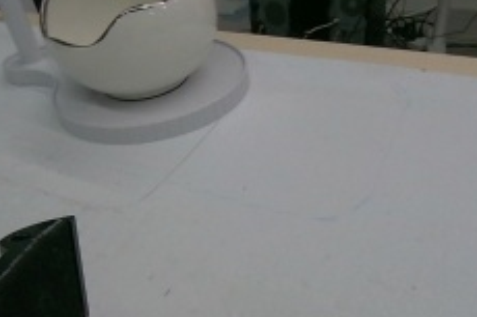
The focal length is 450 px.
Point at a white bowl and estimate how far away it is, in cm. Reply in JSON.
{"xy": [127, 15], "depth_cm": 29.2}
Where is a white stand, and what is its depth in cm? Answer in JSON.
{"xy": [104, 119], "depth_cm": 34.3}
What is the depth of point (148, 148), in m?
0.33
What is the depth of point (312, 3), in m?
1.61
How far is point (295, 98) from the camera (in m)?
0.36
